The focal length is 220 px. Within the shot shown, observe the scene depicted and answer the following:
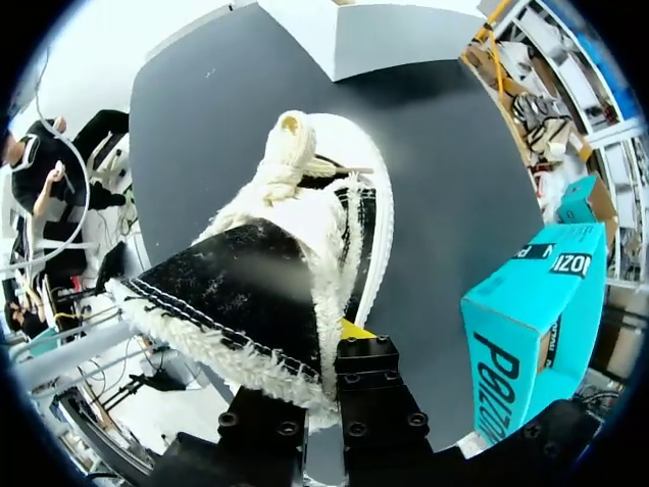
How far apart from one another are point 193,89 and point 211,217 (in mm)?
251

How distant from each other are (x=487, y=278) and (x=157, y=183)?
1.753 feet

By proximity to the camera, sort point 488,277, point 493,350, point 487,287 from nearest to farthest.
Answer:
point 493,350 → point 487,287 → point 488,277

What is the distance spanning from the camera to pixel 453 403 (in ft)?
0.868

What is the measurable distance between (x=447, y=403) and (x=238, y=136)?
1.842 feet

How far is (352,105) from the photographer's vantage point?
25.6 cm

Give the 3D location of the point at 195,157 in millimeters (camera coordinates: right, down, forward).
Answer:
(-189, -125, 258)

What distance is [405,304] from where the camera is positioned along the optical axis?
261 mm

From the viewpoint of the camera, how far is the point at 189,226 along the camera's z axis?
0.259 m

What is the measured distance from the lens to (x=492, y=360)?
193 millimetres

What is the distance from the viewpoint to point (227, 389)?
0.870ft

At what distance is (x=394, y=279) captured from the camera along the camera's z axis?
26.0cm

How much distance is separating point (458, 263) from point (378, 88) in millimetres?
282

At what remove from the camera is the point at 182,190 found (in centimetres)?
25.9

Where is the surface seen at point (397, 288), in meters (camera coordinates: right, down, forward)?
(0.093, 0.057, 0.261)

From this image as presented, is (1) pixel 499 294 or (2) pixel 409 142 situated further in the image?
(2) pixel 409 142

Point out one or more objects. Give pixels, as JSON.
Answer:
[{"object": "shoe", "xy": [243, 279]}]

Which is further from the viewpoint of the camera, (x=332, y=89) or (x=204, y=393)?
(x=204, y=393)
